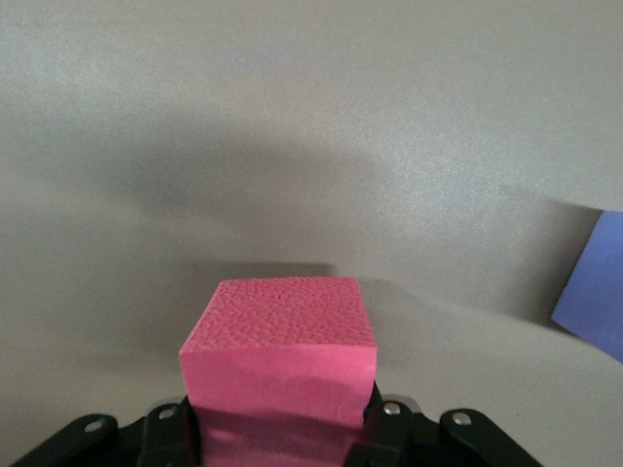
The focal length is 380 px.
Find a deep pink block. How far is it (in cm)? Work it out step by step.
Location: (277, 357)
Opposite edges: (183, 372), (374, 372)
Apparent size = 374 - 183 = 191 px
Actual size ~ 5.5 cm
Distance from the camera = focal length * actual size / apparent size = 380 * 5.5 / 191 = 10.9 cm
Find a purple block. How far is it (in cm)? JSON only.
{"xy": [589, 308], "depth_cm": 17.3}
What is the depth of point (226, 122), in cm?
18.2
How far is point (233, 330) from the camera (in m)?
0.115
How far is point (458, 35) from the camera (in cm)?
17.2
